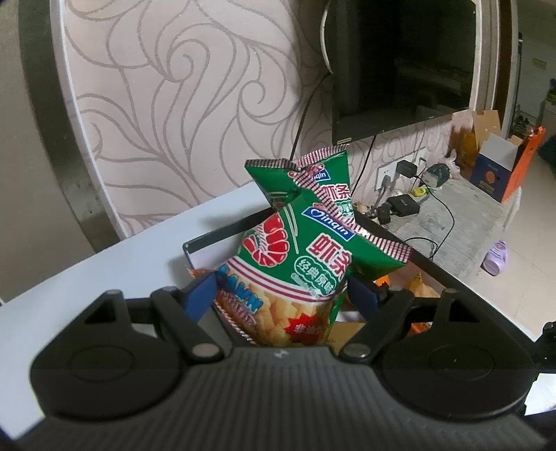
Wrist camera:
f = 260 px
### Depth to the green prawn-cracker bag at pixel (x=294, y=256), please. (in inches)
5.5 inches

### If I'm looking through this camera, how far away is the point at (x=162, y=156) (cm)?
40.7 centimetres

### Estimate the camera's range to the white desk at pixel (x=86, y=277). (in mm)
252 millimetres

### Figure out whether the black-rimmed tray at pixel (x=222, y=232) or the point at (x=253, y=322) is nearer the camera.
the point at (x=253, y=322)

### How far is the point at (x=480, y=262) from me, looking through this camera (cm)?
77.5 centimetres

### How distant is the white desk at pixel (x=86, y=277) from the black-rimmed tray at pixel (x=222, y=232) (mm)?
199 millimetres

